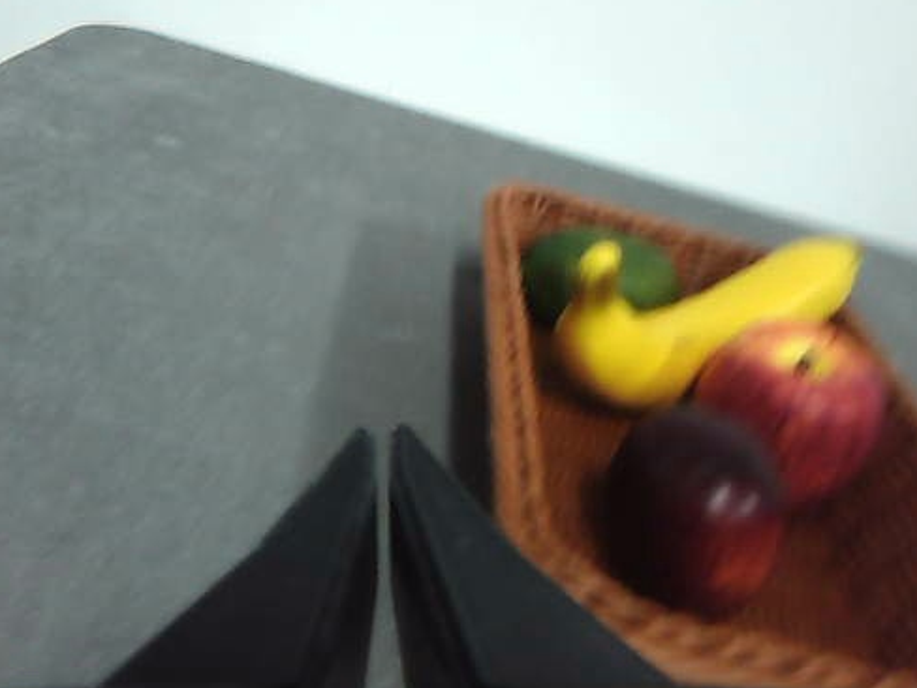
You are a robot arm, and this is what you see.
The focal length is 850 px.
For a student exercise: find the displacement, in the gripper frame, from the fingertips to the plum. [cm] right by 9.9, down by 10.4, forward by 12.5
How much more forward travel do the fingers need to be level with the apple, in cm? 18.2
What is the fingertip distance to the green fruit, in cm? 30.7
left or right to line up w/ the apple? right
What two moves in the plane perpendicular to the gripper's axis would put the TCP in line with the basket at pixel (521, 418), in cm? right by 4.4, down by 8.1
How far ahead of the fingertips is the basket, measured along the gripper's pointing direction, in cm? 14.0
